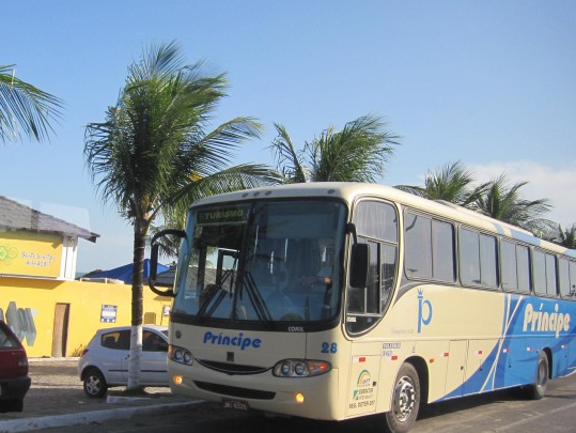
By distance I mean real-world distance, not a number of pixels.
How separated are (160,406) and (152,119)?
526 centimetres

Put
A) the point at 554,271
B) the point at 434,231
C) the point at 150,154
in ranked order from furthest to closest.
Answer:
the point at 554,271, the point at 150,154, the point at 434,231

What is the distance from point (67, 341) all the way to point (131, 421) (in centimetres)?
1503

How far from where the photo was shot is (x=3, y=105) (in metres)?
8.84

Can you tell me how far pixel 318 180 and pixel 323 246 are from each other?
760 cm

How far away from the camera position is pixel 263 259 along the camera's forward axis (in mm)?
7990

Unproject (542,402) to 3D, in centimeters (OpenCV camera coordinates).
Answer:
(540, 395, 1342)

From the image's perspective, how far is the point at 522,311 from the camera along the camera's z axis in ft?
42.6

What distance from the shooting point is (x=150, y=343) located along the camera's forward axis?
534 inches

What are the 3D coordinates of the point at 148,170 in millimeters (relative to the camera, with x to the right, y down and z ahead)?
(-2681, -880, 12334)

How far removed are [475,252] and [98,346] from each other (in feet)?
26.0

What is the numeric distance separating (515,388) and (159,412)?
8.42 metres

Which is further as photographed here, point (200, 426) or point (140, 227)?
point (140, 227)

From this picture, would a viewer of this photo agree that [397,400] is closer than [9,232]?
Yes

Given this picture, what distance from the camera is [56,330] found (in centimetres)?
2318

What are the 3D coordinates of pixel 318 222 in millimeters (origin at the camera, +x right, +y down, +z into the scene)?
(384, 80, 7903)

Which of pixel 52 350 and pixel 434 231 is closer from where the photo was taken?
pixel 434 231

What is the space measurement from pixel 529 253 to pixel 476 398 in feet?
11.2

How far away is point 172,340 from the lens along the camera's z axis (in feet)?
28.3

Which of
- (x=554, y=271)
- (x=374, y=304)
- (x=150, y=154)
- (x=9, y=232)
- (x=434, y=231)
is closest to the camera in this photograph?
(x=374, y=304)

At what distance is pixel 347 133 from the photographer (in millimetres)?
15196

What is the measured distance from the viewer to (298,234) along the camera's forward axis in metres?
7.98

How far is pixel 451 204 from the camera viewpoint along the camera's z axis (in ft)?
39.1
